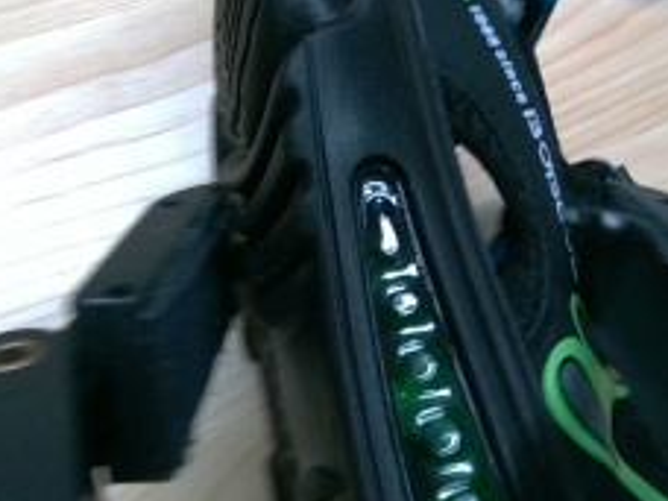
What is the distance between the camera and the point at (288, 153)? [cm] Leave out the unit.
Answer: 8.4
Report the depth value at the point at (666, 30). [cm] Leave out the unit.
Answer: 18.6
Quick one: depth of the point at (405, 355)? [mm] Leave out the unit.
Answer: 73
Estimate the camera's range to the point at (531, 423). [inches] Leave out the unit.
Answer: 2.7
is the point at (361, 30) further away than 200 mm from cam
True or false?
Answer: false
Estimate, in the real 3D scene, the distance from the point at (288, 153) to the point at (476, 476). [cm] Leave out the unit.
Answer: 4.6
